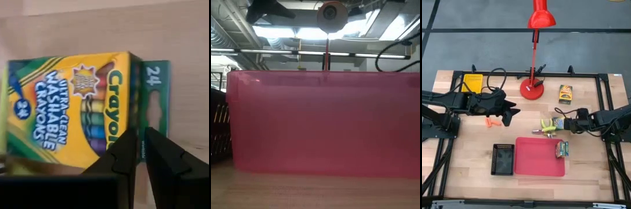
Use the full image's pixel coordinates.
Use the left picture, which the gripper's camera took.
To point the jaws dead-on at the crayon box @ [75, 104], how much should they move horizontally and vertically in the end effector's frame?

The offset is 4.1 cm left and 1.3 cm up.

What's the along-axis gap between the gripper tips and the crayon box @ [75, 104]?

About 1.5 cm.

